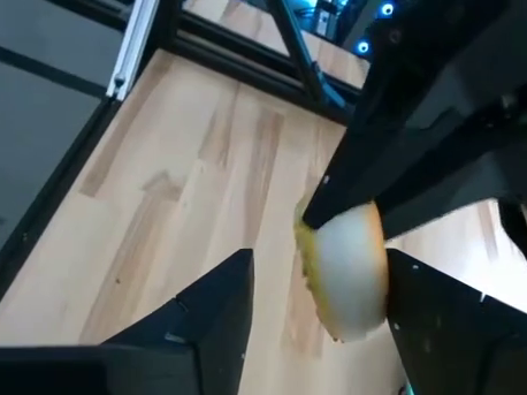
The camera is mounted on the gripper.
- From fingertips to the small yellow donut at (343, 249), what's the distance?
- 15 mm.
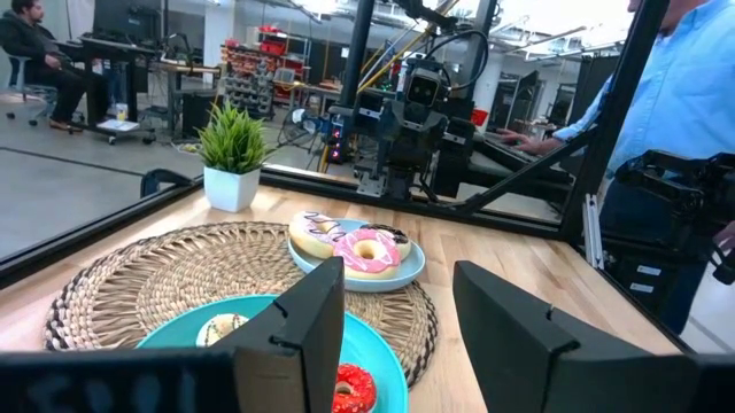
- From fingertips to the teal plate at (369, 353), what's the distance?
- 239 mm.
